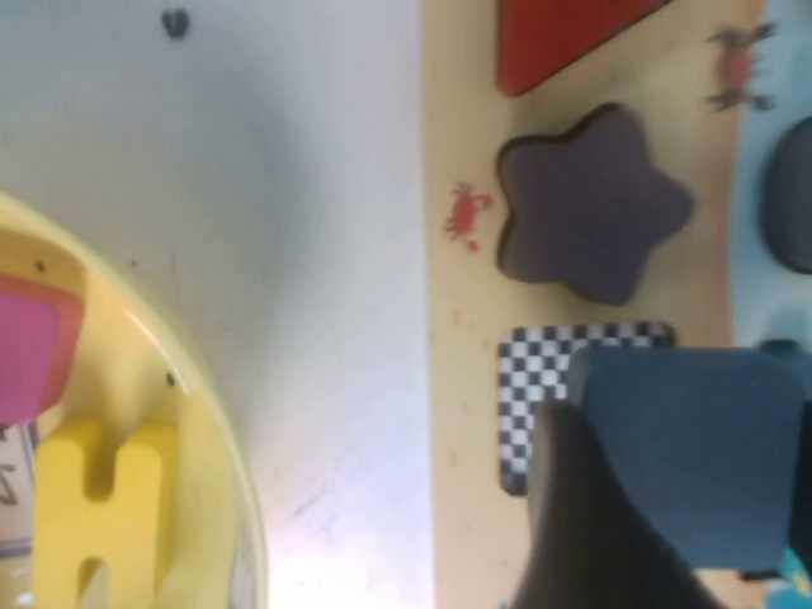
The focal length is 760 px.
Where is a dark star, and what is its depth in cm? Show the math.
Location: (590, 202)
Endpoints: (594, 111), (597, 300)
Apparent span = sqrt((597 - 594)**2 + (300 - 111)**2) = 189 px
Actual span ~ 3.4 cm
Depth = focal length * actual span / apparent span = 760 * 3.4 / 189 = 13.7 cm
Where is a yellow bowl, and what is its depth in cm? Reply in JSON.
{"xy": [133, 374], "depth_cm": 14.6}
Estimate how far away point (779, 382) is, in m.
0.11
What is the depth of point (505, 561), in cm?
16.0
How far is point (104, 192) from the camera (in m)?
0.14
